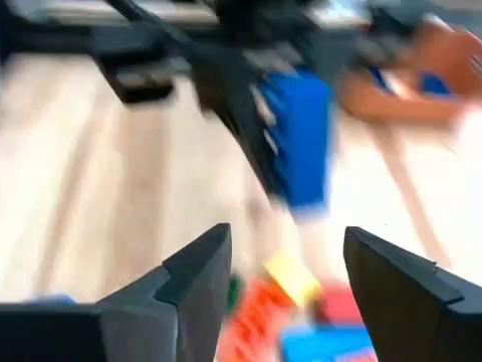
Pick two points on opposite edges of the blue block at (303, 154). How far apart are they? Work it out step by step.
True span ≈ 6.7 cm
Edges: (294, 74), (309, 206)
Apparent span = √((309 - 294)² + (206 - 74)²) = 133 px
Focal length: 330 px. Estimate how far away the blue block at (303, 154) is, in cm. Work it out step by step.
Depth = focal length · true span / apparent span = 330 · 6.7 / 133 = 16.6 cm
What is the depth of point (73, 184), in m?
0.34
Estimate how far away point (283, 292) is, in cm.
27.1
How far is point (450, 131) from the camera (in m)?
0.45
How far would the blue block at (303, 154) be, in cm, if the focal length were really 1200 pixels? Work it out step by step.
Depth = focal length · true span / apparent span = 1200 · 6.7 / 133 = 60.5 cm
